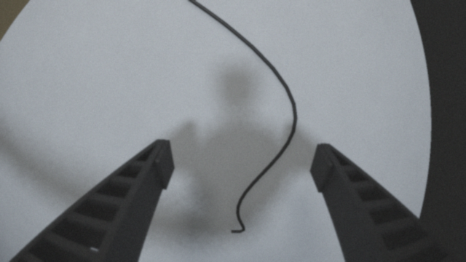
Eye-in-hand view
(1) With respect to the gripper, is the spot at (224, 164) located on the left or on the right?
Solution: left
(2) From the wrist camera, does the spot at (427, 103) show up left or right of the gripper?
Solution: right
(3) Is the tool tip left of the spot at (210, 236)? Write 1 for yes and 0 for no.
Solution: 0
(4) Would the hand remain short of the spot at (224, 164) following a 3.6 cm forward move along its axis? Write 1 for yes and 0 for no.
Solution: 1
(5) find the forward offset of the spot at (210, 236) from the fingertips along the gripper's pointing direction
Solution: 3.7 cm
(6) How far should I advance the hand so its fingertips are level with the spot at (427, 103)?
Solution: 8.6 cm
